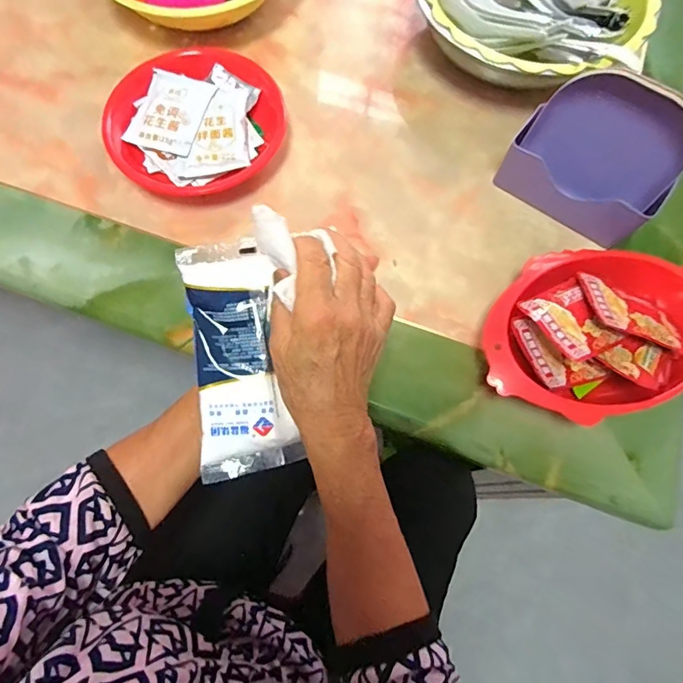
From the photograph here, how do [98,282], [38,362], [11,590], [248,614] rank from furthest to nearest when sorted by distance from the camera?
[38,362] → [98,282] → [248,614] → [11,590]

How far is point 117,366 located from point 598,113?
845 millimetres

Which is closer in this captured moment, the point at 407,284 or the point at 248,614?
the point at 248,614

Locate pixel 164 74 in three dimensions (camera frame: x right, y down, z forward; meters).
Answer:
(-0.200, -0.302, 0.510)

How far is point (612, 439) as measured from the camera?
44.7cm

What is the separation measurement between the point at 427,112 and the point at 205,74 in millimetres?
258

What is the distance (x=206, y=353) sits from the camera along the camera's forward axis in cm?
33.6

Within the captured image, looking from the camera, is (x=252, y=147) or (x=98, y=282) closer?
(x=98, y=282)

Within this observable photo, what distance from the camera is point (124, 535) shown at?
32.1cm

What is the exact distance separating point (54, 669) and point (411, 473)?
1.294ft

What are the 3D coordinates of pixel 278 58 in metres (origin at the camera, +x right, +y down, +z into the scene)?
(-0.079, -0.350, 0.570)

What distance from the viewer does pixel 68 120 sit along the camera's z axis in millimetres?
525

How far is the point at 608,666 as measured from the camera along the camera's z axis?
2.696 feet

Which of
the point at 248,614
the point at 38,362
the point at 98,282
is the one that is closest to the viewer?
the point at 248,614

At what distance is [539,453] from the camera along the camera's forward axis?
17.34 inches

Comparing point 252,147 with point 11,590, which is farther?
point 252,147

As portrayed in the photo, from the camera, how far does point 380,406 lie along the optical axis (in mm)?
439

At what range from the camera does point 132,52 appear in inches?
22.08

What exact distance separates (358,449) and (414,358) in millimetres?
174

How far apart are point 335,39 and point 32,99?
37.9cm

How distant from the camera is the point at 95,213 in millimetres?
485

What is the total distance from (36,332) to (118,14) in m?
0.647

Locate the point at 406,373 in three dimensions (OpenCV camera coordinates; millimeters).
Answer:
(58, 29, 452)
